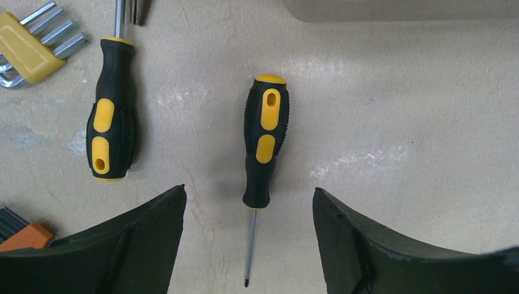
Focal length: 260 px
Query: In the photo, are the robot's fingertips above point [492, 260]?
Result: yes
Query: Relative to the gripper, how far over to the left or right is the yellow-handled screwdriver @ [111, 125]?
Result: left 7.8 cm
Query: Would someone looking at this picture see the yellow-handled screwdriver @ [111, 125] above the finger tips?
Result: yes
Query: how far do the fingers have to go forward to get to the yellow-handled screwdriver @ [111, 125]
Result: 2.8 cm
